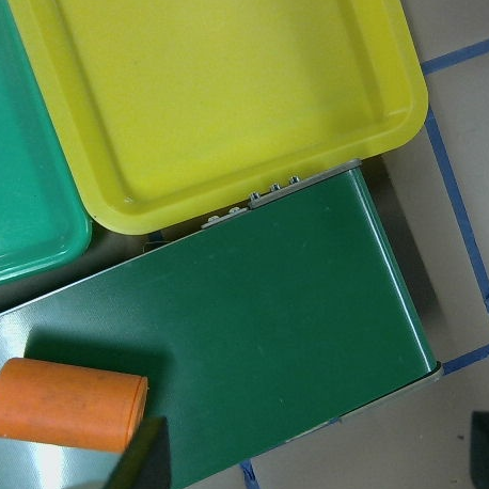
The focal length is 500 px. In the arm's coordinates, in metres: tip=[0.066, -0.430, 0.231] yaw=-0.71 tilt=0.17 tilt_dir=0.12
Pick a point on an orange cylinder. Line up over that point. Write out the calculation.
Orange cylinder: at (41, 401)
Going straight down, the gripper lands at: (270, 338)
Gap right in the image ≈ -0.138 m
Gap up in the image ≈ -0.029 m
Image right, in the arm's axes = (cos(yaw), sin(yaw)) = (cos(-0.71), sin(-0.71)) = (0.758, -0.652)
Image up, in the arm's axes = (-sin(yaw), cos(yaw)) = (0.652, 0.758)
Move = gap right · image right + gap up · image up = -0.138 · (0.758, -0.652) + (-0.029) · (0.652, 0.758) = (-0.124, 0.068) m
Target = tip + move = (0.066, -0.430) + (-0.124, 0.068) = (-0.058, -0.362) m
Distance to move = √((-0.124)² + 0.068²) = 0.141 m
Lined up before the move (within 0.02 m)? 0.141 ≥ 0.02, so no
